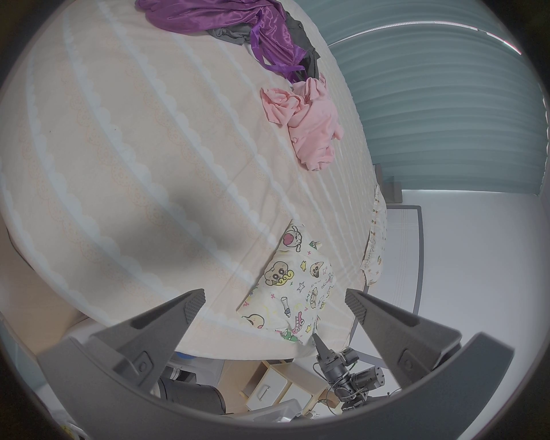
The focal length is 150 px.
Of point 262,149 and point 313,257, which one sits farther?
point 313,257

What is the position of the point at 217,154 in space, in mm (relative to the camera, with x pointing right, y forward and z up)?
(-79, 189, 91)

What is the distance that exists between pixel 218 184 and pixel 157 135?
0.100 meters

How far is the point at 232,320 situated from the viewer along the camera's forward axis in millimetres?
209

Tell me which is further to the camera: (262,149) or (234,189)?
(262,149)

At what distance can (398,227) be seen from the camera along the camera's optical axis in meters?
1.186

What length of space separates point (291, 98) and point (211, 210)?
26.6cm

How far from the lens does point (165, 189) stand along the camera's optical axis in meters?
0.145

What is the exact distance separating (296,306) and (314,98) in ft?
1.413

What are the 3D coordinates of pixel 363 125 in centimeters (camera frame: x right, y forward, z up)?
(88.7, 117.0, 93.9)

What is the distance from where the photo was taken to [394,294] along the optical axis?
0.902 metres

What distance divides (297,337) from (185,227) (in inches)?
12.48

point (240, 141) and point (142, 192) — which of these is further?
point (240, 141)

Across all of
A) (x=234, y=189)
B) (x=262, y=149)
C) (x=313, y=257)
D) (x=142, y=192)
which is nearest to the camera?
(x=142, y=192)

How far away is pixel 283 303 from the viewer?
0.226 meters

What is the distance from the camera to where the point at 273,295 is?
215 millimetres

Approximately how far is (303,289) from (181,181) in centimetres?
27.7

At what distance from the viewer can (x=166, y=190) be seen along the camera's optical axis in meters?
0.146

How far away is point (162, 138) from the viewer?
0.446 feet

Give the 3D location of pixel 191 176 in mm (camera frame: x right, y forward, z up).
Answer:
(-103, 167, 55)

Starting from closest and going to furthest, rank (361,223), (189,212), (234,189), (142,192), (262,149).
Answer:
1. (142,192)
2. (189,212)
3. (234,189)
4. (262,149)
5. (361,223)

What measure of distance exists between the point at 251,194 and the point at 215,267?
0.405 ft

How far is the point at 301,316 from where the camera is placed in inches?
10.45
